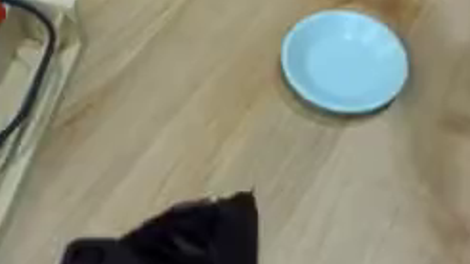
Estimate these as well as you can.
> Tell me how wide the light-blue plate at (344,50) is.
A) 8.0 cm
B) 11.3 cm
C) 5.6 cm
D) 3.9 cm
A
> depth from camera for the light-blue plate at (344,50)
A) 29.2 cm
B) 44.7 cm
B
